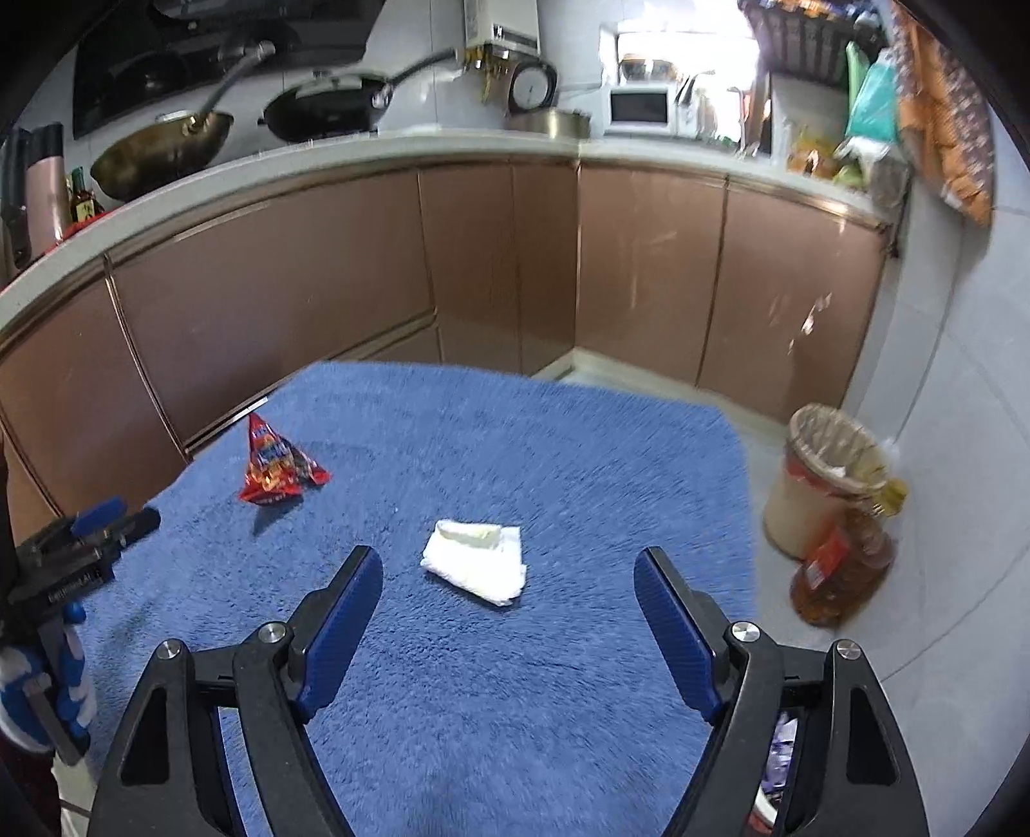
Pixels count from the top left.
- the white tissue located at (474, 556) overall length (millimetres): 73
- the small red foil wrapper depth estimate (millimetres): 320
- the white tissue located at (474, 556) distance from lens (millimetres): 267
